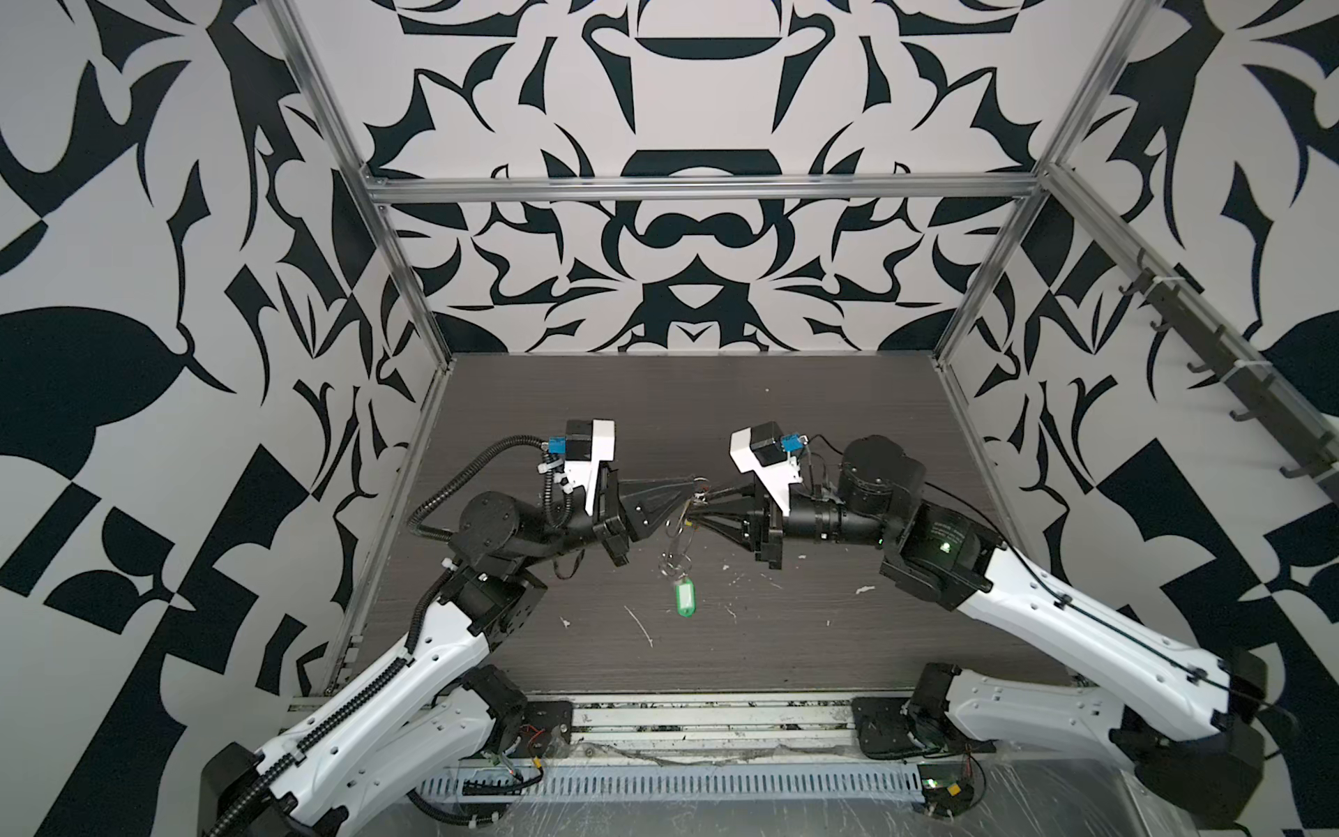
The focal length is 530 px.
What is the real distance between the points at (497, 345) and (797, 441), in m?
0.956
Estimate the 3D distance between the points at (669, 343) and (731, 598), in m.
0.618
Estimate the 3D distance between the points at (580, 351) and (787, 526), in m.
0.853
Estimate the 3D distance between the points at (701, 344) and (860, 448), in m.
0.806
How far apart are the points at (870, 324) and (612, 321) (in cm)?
59.1
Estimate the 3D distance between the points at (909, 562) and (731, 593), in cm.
45.3
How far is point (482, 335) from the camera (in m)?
1.226
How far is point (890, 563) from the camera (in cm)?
48.7
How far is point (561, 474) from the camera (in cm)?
51.4
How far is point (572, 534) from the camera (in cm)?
53.2
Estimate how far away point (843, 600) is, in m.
0.868
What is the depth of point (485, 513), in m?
0.484
